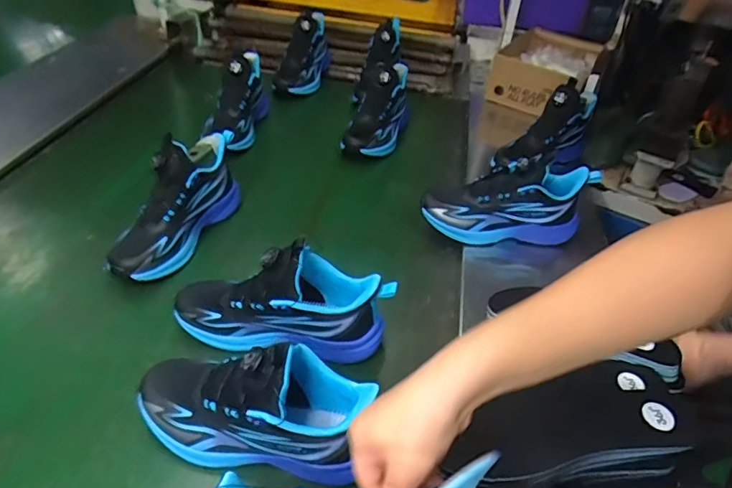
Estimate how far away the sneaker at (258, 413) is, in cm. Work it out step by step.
Edges: (142, 378), (364, 408)
Physical size across the line of sight ≈ 22.5 cm
Size in pixels = √((364 − 142)² + (408 − 378)²) = 224 px
Focal length ≈ 490 px
Distance = focal length × physical size / size in pixels = 490 × 22.5 / 224 = 49.2 cm
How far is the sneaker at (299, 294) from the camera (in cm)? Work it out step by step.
Edges: (175, 298), (384, 322)
Physical size across the line of sight ≈ 25.6 cm
Size in pixels = √((384 − 175)² + (322 − 298)²) = 210 px
Distance = focal length × physical size / size in pixels = 490 × 25.6 / 210 = 59.7 cm
